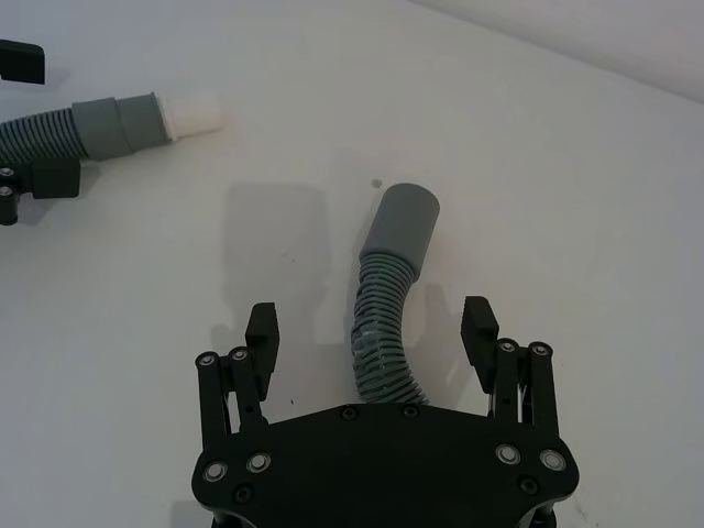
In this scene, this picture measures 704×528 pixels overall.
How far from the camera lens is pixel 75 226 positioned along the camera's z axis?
183 mm

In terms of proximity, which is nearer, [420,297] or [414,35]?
[420,297]

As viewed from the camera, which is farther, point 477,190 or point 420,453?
point 477,190

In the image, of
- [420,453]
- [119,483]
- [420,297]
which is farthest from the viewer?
[420,297]

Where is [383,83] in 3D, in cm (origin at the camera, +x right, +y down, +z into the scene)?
(1.7, -10.5, 25.0)

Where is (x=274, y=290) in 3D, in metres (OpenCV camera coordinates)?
(-0.033, 0.011, 0.181)

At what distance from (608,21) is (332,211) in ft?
0.754

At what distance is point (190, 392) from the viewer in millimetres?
160

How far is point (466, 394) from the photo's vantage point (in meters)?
0.170

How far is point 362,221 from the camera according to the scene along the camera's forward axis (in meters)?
0.201

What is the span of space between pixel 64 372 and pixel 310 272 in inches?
3.94

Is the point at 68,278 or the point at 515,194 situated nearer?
the point at 68,278

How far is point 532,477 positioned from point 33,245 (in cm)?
20.0

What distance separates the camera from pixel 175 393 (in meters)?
0.160

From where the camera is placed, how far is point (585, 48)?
29.2 centimetres

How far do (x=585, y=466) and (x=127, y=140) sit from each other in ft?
0.778

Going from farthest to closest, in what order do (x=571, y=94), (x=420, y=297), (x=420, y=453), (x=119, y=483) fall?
(x=571, y=94), (x=420, y=297), (x=119, y=483), (x=420, y=453)

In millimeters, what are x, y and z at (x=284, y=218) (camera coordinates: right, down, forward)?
(-32, -21, 197)

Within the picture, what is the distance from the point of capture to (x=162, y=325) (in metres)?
0.170

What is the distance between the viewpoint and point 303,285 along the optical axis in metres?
0.183

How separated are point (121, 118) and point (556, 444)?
208 millimetres

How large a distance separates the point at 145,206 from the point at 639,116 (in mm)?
280

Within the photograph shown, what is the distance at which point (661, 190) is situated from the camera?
231 mm
